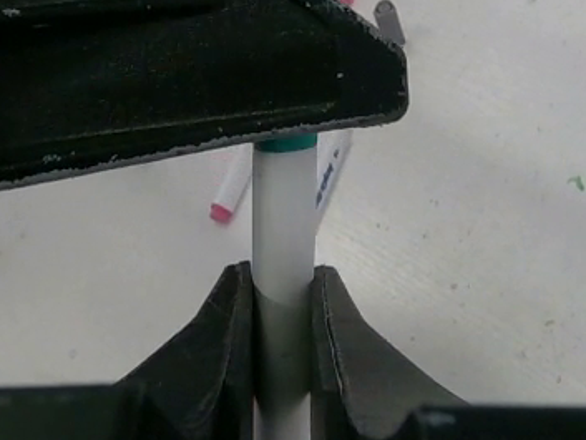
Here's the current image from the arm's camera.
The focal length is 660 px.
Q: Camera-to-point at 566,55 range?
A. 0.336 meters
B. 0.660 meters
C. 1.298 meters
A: A
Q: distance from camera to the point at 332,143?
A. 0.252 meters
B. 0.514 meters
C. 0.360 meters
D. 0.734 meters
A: C
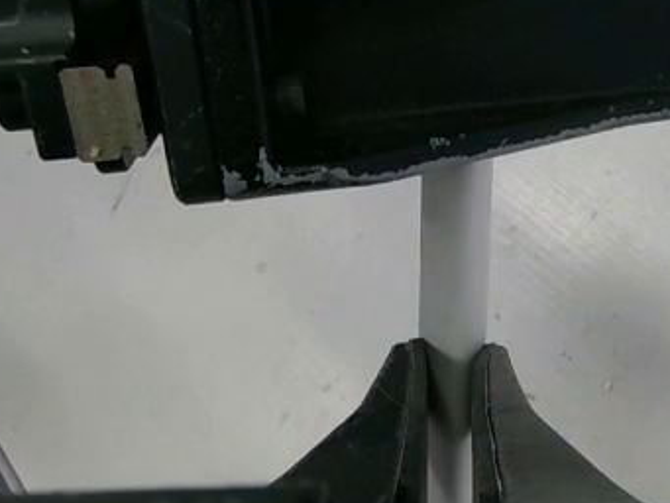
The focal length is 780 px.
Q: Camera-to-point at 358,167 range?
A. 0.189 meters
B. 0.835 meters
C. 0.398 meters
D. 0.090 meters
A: D
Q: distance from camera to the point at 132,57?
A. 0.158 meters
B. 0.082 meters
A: B
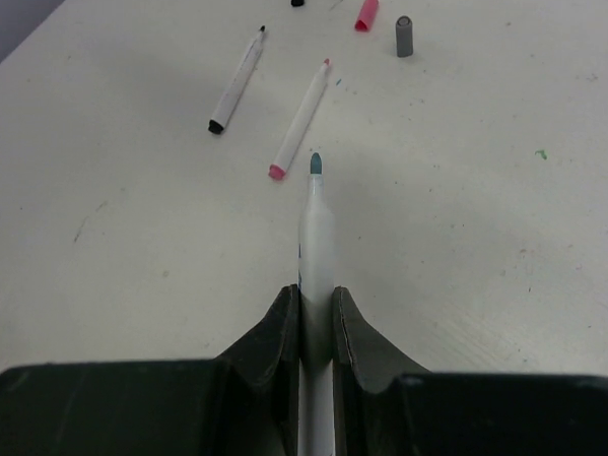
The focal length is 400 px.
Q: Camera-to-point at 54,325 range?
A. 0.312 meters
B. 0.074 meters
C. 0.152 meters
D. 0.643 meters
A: A
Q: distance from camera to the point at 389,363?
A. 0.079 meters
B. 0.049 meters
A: A
